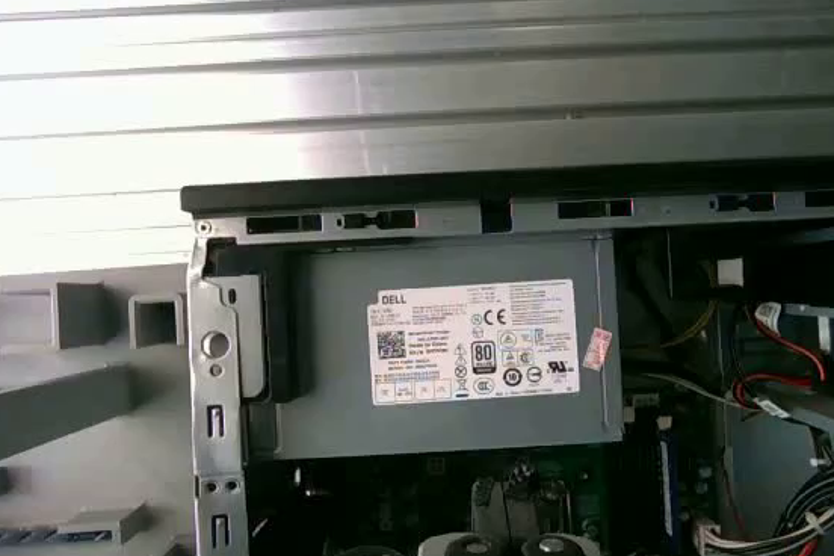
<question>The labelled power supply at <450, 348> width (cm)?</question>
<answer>It's about 7.7 centimeters across.</answer>
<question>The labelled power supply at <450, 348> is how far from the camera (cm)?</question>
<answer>The camera is 22.3 centimeters from the labelled power supply at <450, 348>.</answer>
